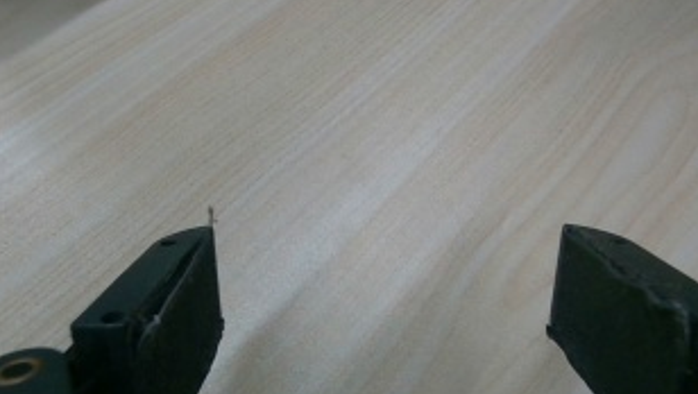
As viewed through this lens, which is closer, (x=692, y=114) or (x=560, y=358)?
(x=560, y=358)

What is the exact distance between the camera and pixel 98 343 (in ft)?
0.204

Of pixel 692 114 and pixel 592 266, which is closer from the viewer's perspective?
pixel 592 266

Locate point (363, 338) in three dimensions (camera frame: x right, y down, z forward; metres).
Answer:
(0.004, 0.035, 0.121)

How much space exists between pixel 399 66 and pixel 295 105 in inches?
1.52

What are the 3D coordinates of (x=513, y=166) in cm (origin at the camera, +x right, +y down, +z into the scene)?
(5.0, -0.9, 14.9)

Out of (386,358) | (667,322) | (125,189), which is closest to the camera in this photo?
(667,322)

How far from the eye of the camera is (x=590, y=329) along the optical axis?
82mm

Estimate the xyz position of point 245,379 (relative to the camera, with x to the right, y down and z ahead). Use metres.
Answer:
(-0.025, 0.044, 0.115)

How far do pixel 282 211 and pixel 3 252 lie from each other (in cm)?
7.5

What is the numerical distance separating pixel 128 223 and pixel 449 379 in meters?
0.095

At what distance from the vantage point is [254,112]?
15.7cm

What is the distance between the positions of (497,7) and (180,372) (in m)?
0.168

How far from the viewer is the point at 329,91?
0.531 feet

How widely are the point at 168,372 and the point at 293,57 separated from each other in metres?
0.122

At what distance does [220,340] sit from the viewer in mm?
118

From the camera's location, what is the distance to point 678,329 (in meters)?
0.062

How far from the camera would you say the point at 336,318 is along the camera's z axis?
124mm

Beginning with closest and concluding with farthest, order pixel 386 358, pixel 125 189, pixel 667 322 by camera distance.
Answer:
pixel 667 322
pixel 386 358
pixel 125 189

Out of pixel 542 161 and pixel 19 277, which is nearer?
pixel 19 277

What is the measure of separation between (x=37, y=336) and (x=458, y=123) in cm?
13.1

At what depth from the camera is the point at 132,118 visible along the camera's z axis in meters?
0.154

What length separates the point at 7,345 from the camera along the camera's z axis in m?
0.118
